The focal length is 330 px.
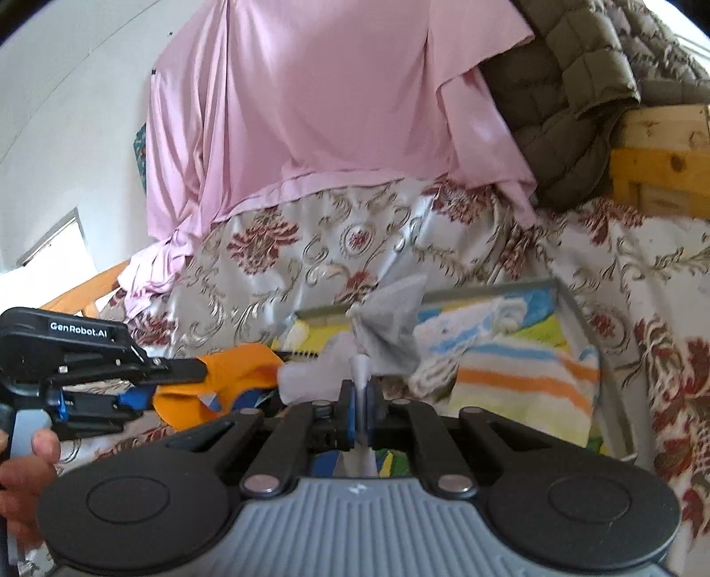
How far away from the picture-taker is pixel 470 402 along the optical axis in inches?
8.62

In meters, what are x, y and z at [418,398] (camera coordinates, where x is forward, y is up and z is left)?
(0.263, -0.075, -0.049)

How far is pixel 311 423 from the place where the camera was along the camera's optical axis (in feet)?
0.286

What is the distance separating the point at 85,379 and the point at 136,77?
138.5cm

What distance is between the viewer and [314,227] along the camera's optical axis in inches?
22.35

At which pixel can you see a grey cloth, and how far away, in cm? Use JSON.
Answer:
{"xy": [390, 329], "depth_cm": 27.7}

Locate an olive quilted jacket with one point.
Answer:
[563,98]

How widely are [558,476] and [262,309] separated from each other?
1.521ft

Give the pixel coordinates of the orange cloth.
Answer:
(234, 377)

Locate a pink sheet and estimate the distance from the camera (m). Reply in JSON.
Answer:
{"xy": [319, 102], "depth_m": 0.781}

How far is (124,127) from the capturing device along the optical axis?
2.978 ft

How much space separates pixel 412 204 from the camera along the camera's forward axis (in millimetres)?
504

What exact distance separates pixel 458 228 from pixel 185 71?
3.534 feet

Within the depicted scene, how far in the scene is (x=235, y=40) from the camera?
0.733 metres

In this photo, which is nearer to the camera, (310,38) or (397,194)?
(397,194)

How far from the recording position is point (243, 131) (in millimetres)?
827

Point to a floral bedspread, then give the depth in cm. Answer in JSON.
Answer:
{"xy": [337, 244], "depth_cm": 52.1}

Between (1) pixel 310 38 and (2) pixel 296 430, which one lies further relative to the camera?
(1) pixel 310 38

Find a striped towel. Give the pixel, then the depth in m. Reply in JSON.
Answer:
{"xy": [510, 368], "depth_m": 0.216}

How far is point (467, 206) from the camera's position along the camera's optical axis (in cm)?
50.4

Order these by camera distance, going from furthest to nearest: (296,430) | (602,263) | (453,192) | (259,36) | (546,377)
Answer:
1. (259,36)
2. (453,192)
3. (602,263)
4. (546,377)
5. (296,430)

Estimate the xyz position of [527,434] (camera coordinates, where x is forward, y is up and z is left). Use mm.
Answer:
(72, -32, -43)

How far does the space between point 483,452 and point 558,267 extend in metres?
0.403
